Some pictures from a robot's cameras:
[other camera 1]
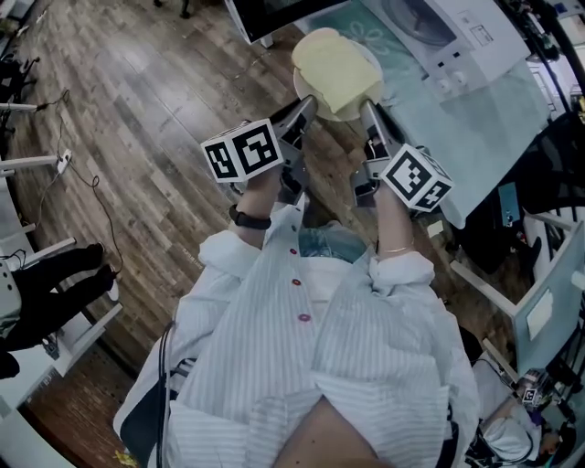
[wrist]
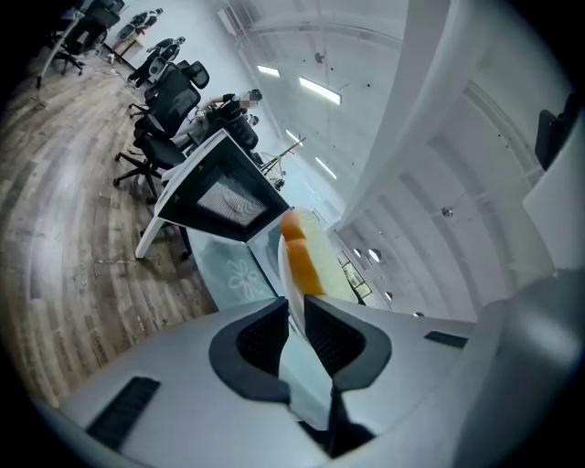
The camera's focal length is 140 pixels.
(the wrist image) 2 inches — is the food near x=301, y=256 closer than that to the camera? no
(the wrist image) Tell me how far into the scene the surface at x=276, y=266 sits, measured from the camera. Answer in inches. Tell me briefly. 21.8 inches from the camera.
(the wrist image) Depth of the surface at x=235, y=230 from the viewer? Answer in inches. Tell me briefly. Close to 18.7 inches.
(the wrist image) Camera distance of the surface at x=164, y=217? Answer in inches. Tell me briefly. Approximately 9.5 inches.
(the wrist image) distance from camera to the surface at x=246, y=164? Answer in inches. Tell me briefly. Roughly 11.7 inches.
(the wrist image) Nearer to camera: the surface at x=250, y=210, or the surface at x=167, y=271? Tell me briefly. It looks like the surface at x=250, y=210 is nearer.
